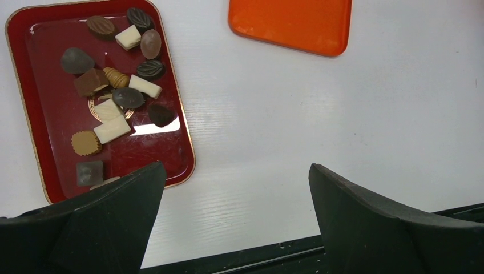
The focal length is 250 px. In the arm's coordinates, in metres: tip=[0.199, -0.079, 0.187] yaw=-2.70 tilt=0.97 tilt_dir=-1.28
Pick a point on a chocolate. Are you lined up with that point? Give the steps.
Chocolate: at (76, 61)
Where the gripper would land, going straight down: (213, 161)
Offset right in the image ≈ -0.160 m
Offset up in the image ≈ 0.113 m
Image right, in the arm's axes = (cos(yaw), sin(yaw)) = (cos(-2.70), sin(-2.70)) = (-0.904, -0.427)
Image up, in the arm's axes = (-sin(yaw), cos(yaw)) = (0.427, -0.904)
Move = offset right * image right + offset up * image up = -0.160 * (-0.904, -0.427) + 0.113 * (0.427, -0.904) = (0.193, -0.034) m
Goal = tip + move = (0.199, -0.079) + (0.193, -0.034) = (0.392, -0.113) m
Length of the move = sqrt(0.193^2 + (-0.034)^2) = 0.196 m
Lined up (within 0.02 m)? 0.196 >= 0.02, so no
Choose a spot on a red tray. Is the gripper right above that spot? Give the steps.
Red tray: at (45, 28)
Where the gripper would land, going straight down: (213, 161)
Offset right in the image ≈ -0.203 m
Offset up in the image ≈ 0.158 m
Image right, in the arm's axes = (cos(yaw), sin(yaw)) = (cos(-2.70), sin(-2.70)) = (-0.904, -0.427)
Image up, in the arm's axes = (-sin(yaw), cos(yaw)) = (0.427, -0.904)
Move = offset right * image right + offset up * image up = -0.203 * (-0.904, -0.427) + 0.158 * (0.427, -0.904) = (0.251, -0.056) m
Goal = tip + move = (0.199, -0.079) + (0.251, -0.056) = (0.450, -0.135) m
Length of the move = sqrt(0.251^2 + (-0.056)^2) = 0.257 m
Lined up (within 0.02 m)? 0.257 >= 0.02, so no
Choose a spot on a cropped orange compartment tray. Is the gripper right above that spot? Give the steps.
Cropped orange compartment tray: at (305, 25)
Where the gripper would land, going straight down: (213, 161)
Offset right in the image ≈ 0.134 m
Offset up in the image ≈ 0.202 m
Image right, in the arm's axes = (cos(yaw), sin(yaw)) = (cos(-2.70), sin(-2.70)) = (-0.904, -0.427)
Image up, in the arm's axes = (-sin(yaw), cos(yaw)) = (0.427, -0.904)
Move = offset right * image right + offset up * image up = 0.134 * (-0.904, -0.427) + 0.202 * (0.427, -0.904) = (-0.035, -0.240) m
Goal = tip + move = (0.199, -0.079) + (-0.035, -0.240) = (0.164, -0.319) m
Length of the move = sqrt((-0.035)^2 + (-0.240)^2) = 0.243 m
Lined up (within 0.02 m)? 0.243 >= 0.02, so no
